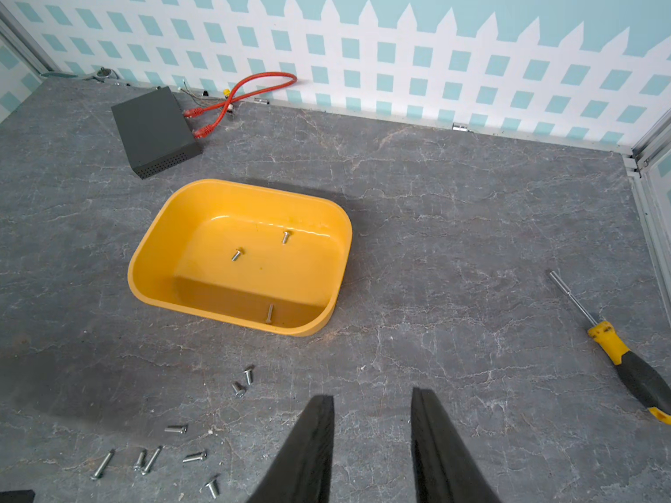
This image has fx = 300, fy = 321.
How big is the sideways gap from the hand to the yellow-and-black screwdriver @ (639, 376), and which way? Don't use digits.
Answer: Two hundred ninety-six millimetres to the right.
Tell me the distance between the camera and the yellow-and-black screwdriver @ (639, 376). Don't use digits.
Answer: Three hundred thirty millimetres.
